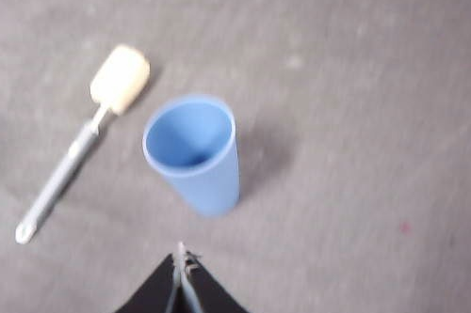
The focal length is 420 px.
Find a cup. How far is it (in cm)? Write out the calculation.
Pixel: (188, 142)
Edge pixels: (186, 96), (194, 208)
Size in the image = √((194 − 186)² + (208 − 96)²) = 112 px
Physical size ≈ 10.8 cm
Distance from the camera = focal length × physical size / size in the image = 420 × 10.8 / 112 = 40.5 cm
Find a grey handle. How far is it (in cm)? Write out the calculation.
Pixel: (86, 137)
Edge pixels: (18, 242), (94, 125)
Size in the image = √((94 − 18)² + (242 − 125)²) = 140 px
Physical size ≈ 16.5 cm
Distance from the camera = focal length × physical size / size in the image = 420 × 16.5 / 140 = 49.5 cm
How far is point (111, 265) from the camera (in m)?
0.440
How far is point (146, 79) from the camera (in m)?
0.545
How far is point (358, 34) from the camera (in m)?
0.505
